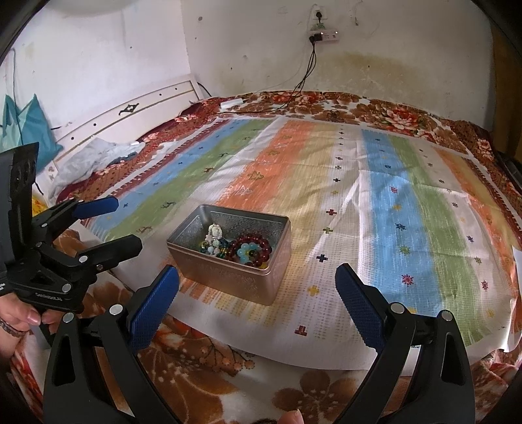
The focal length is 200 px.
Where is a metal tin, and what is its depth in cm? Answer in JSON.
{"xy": [249, 283], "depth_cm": 20.9}
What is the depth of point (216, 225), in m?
0.31
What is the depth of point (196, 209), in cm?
29.2
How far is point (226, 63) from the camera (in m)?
1.08
